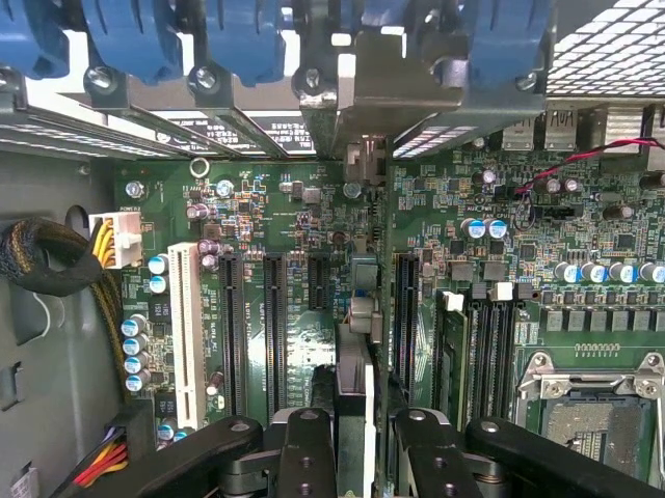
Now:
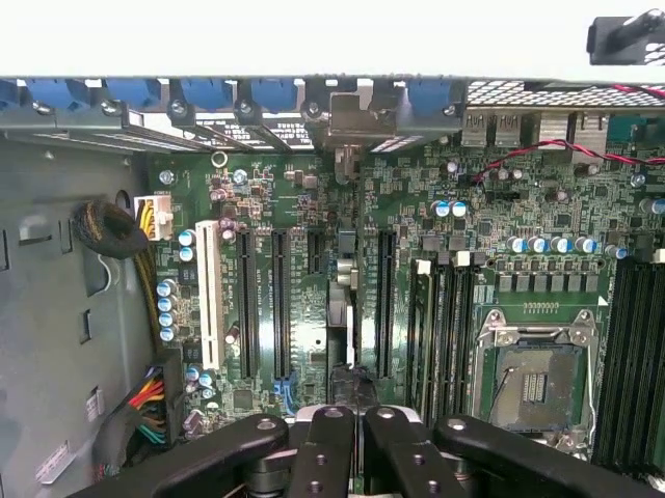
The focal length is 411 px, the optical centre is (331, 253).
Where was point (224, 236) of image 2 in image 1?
[205, 262]
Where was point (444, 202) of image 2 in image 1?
[478, 220]
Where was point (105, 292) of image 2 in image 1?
[43, 337]
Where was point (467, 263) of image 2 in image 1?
[509, 296]
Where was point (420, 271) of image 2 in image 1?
[450, 307]
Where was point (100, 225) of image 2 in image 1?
[28, 253]
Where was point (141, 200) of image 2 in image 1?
[98, 219]
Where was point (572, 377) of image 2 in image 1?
[637, 436]
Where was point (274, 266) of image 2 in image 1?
[267, 299]
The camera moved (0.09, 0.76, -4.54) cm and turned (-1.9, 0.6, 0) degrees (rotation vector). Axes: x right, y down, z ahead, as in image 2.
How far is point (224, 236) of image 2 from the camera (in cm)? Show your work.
In image 1: (205, 262)
Lens distortion: small
Without the rotation = (205, 262) rotated by (1.9, -0.6, 0) degrees = (200, 248)
Parallax in x = 200 - 224 = -24 px
Pixels from centre = 200 - 331 = -131 px
Depth = (focal length × move right - pixels from centre × move ahead) / parallax = (411 × 0.09 - (-131) × (-4.54)) / (-24) = (36.99 - 594.74) / (-24) = -557.75 / (-24) = 23.2 cm
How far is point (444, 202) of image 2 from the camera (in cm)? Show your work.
In image 1: (478, 220)
Lens distortion: small
Without the rotation = (478, 220) rotated by (1.9, -0.6, 0) degrees = (474, 206)
Parallax in x = 474 - 444 = 30 px
Pixels from centre = 474 - 331 = 143 px
Depth = (focal length × move right - pixels from centre × move ahead) / parallax = (411 × 0.09 - 143 × (-4.54)) / 30 = (36.99 - (-649.22)) / 30 = 686.21 / 30 = 22.9 cm
